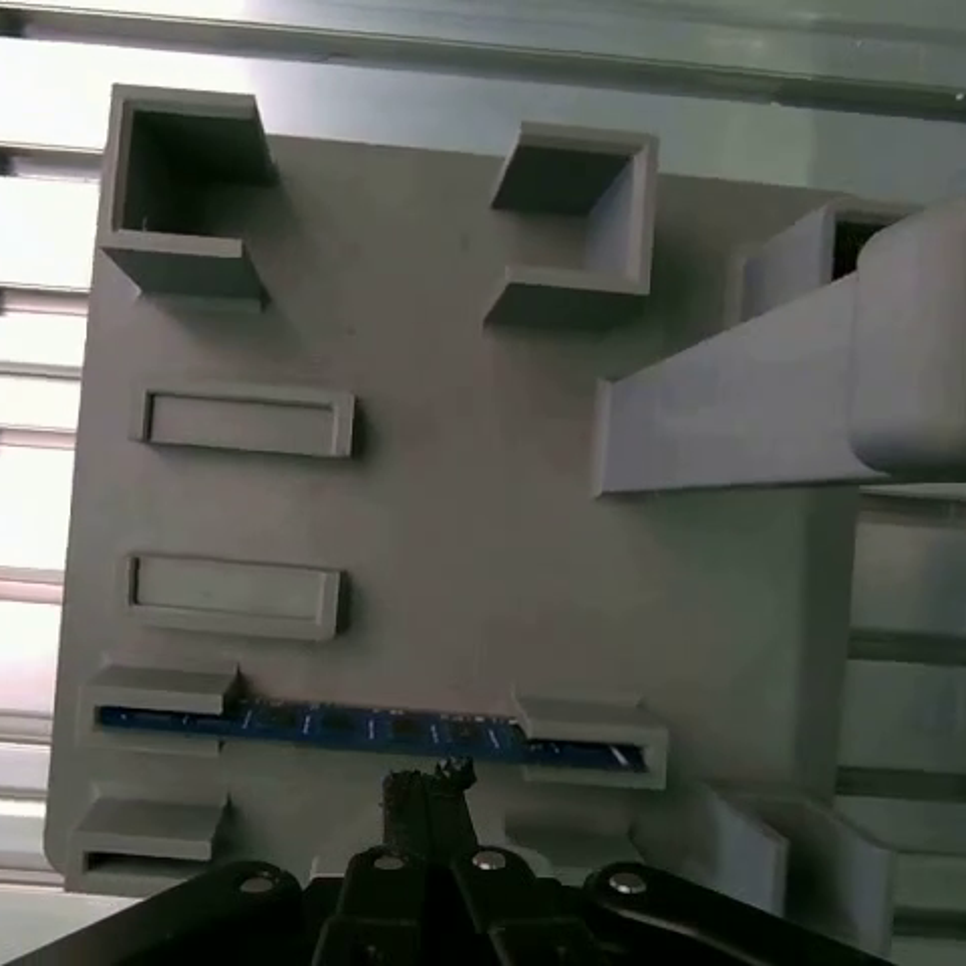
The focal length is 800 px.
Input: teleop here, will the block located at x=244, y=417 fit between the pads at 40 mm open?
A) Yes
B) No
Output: A
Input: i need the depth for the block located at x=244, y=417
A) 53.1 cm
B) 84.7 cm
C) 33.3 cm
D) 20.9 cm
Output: D
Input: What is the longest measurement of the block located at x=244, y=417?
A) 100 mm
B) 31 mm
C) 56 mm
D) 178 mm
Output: C
